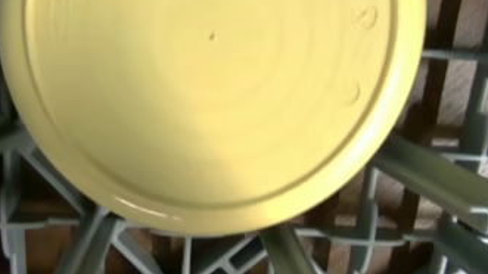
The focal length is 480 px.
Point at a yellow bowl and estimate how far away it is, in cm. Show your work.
Location: (210, 53)
Edges: (9, 85), (409, 85)
Size in pixels = 409 - 9 = 400 px
Physical size ≈ 9.4 cm
Depth = focal length × physical size / size in pixels = 480 × 9.4 / 400 = 11.3 cm
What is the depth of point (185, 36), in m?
0.107
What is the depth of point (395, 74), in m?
0.110
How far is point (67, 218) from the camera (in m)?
0.203
